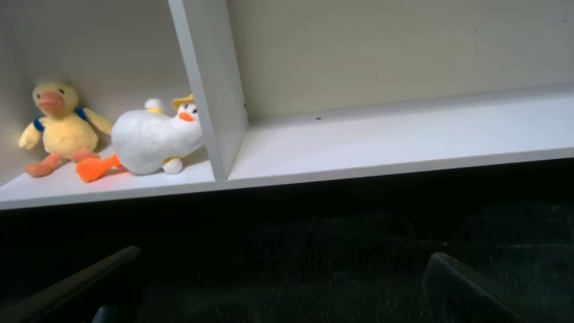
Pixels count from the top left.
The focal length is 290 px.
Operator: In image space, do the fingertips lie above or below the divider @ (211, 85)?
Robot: In the image, the fingertips are below the divider @ (211, 85).
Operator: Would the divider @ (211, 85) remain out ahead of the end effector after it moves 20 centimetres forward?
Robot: yes
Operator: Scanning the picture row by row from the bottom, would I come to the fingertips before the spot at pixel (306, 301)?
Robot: No.
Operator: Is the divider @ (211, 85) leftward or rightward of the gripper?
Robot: The answer is left.
